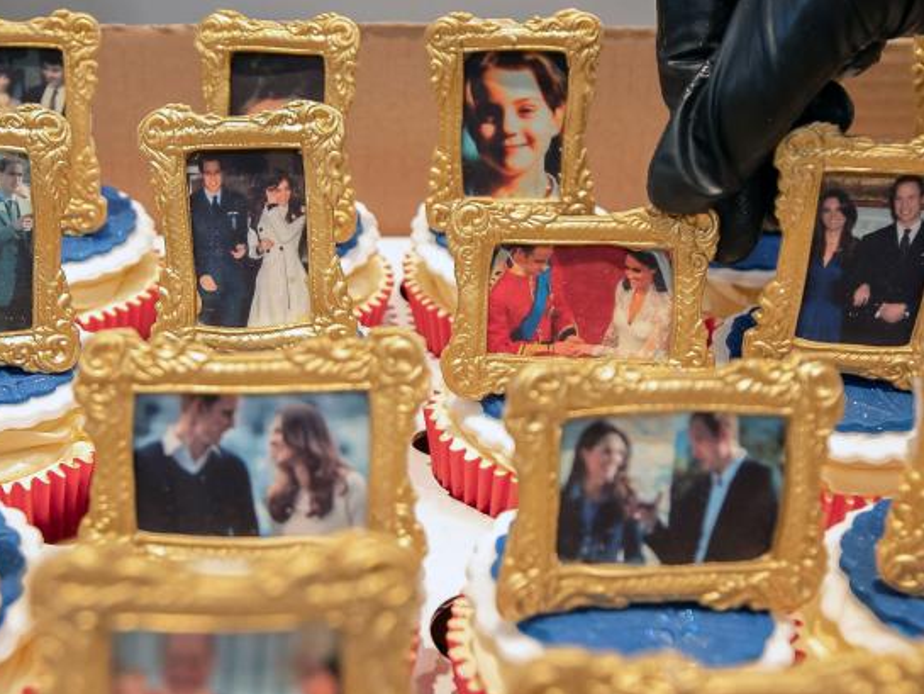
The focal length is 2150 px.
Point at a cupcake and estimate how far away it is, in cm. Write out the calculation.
Location: (585, 630)
Opposite edges: (446, 647), (792, 630)
Span in pixels = √((792 - 446)² + (647 - 630)²) = 346 px
Physical span ≈ 7.1 cm
Distance from the camera = focal length × physical span / span in pixels = 2150 × 7.1 / 346 = 44.1 cm
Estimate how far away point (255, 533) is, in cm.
43.6
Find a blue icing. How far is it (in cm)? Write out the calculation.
Location: (653, 628)
Opposite edges: (490, 574), (765, 642)
Span in pixels = √((765 - 490)² + (642 - 574)²) = 283 px
Physical span ≈ 5.8 cm
Distance from the camera = focal length × physical span / span in pixels = 2150 × 5.8 / 283 = 44.1 cm
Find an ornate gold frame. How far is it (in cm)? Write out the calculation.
Location: (251, 375)
Opposite edges: (89, 430), (421, 406)
Span in pixels = √((421 - 89)² + (430 - 406)²) = 333 px
Physical span ≈ 6.6 cm
Distance from the camera = focal length × physical span / span in pixels = 2150 × 6.6 / 333 = 42.6 cm
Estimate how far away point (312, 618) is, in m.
0.35
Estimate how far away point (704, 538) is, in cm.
44.0
